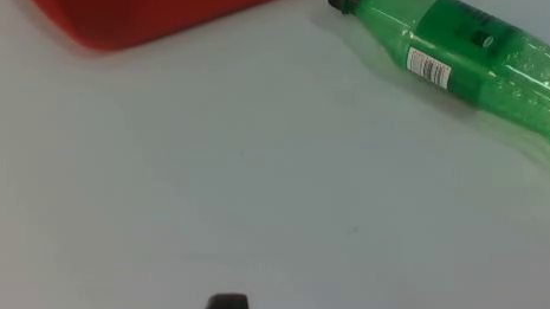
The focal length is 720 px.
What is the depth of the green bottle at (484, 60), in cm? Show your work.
Real span: about 5.8 cm
Edges: (465, 99), (504, 23)
Span in the image = sqrt((504 - 465)^2 + (99 - 23)^2) = 85 px
Distance = focal length * real span / span in the image = 720 * 5.8 / 85 = 49.1 cm
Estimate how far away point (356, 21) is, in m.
0.59
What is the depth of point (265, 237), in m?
0.46
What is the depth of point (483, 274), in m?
0.44
